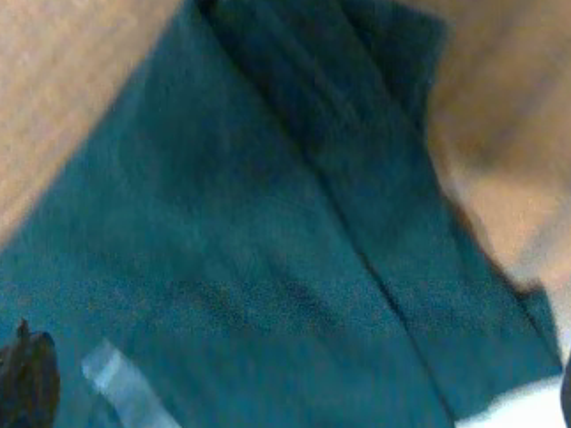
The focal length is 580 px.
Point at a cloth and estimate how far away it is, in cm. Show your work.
Location: (264, 246)
Opposite edges: (81, 144), (456, 421)
Apparent size = sqrt((456 - 81)**2 + (421 - 144)**2) = 466 px
Actual size ~ 14.0 cm
Depth = focal length * actual size / apparent size = 580 * 14.0 / 466 = 17.4 cm
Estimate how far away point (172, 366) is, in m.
0.172
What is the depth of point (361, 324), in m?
0.159
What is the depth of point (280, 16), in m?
0.151
